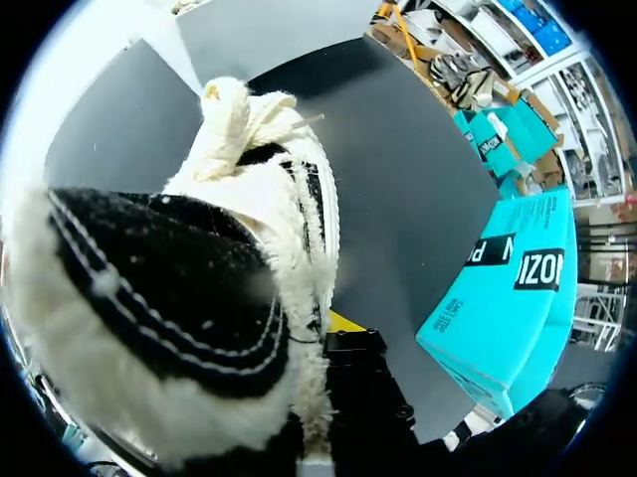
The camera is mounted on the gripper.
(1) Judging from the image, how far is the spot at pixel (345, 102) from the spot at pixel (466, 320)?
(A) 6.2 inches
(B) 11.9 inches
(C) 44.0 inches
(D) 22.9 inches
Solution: B
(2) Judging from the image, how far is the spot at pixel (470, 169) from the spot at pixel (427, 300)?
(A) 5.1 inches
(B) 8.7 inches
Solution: B
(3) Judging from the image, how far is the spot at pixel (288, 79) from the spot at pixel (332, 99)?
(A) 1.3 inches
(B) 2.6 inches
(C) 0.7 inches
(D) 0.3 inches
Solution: B
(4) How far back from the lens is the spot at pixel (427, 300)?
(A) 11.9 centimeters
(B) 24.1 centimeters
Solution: B
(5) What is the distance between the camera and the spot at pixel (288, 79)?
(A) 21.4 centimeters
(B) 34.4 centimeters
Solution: A
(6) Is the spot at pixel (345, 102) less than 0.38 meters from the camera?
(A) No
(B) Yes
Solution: B
